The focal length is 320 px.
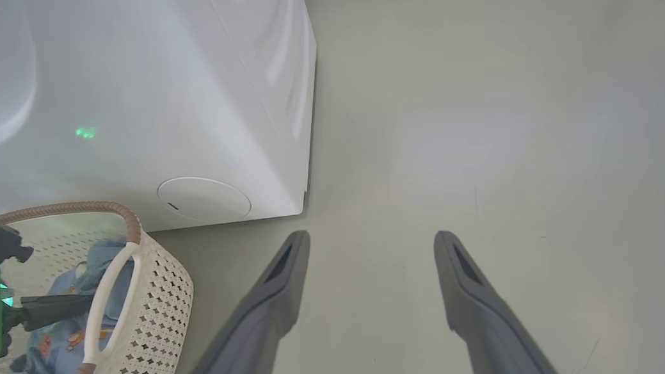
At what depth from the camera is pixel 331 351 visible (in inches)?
13.32

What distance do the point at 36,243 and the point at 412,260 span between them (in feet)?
1.566

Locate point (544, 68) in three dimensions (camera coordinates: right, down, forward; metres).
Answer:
(0.350, -0.196, 0.487)

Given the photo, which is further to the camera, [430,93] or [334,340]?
[430,93]

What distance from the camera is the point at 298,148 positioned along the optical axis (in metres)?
0.434

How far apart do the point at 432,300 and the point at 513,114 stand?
0.306 meters

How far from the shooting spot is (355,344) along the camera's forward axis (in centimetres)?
33.6

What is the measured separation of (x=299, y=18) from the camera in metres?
0.520

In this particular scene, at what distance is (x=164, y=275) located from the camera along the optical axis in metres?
0.352

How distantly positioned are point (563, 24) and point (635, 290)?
495 mm

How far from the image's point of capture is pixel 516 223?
360mm

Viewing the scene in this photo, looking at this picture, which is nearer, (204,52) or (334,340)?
(204,52)

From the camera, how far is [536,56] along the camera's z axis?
508 mm

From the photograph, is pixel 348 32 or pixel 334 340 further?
pixel 348 32

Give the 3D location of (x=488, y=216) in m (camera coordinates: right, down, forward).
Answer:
(0.193, 0.036, 0.375)

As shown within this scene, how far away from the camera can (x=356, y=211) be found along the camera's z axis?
0.426m

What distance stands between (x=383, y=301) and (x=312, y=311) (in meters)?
0.082

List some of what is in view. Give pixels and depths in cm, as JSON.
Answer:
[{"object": "washing machine", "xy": [144, 87], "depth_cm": 25.5}]
